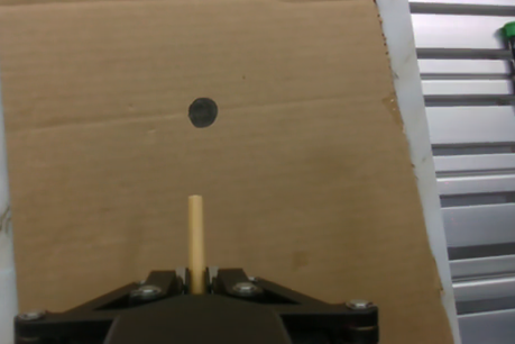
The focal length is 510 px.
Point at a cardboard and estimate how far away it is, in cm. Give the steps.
Location: (150, 24)
Edges: (7, 141), (405, 141)
Size in pixels = 405 - 7 = 398 px
Real size ≈ 28.8 cm
Distance from the camera = focal length * real size / size in pixels = 510 * 28.8 / 398 = 36.9 cm
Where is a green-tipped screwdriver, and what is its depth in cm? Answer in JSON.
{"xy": [512, 28], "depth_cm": 42.9}
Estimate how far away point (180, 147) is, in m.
0.351
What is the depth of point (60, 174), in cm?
33.3
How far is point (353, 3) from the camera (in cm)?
40.2
